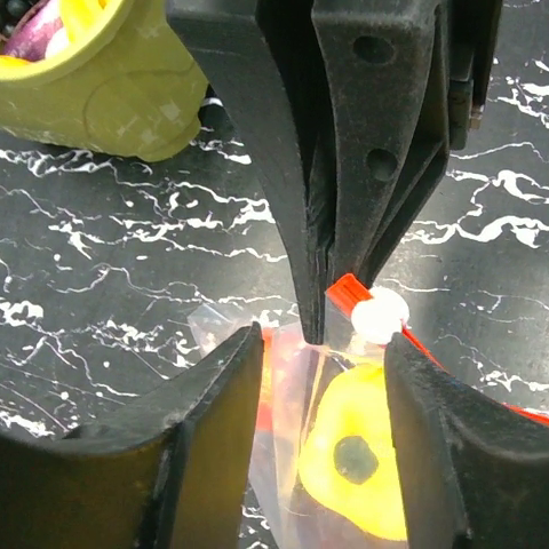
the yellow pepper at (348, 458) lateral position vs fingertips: Right 11 mm.
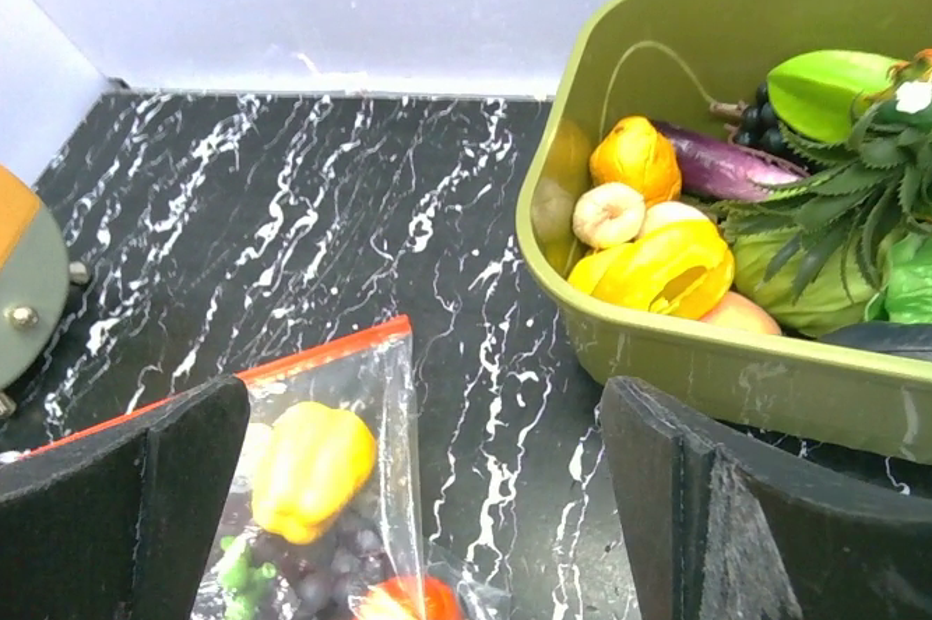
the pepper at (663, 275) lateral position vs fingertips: Right 128 mm.
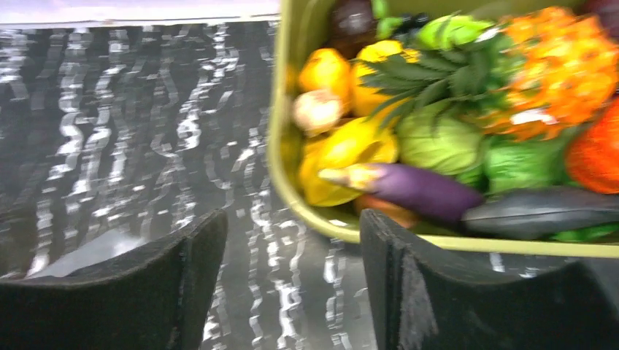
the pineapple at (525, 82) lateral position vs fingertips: Right 171 mm.
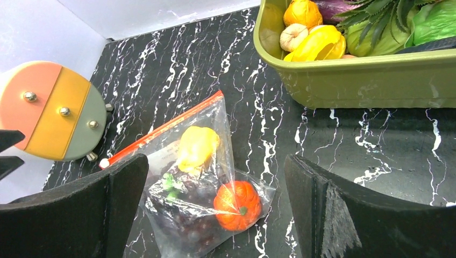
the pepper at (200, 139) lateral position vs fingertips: Left 38 mm.
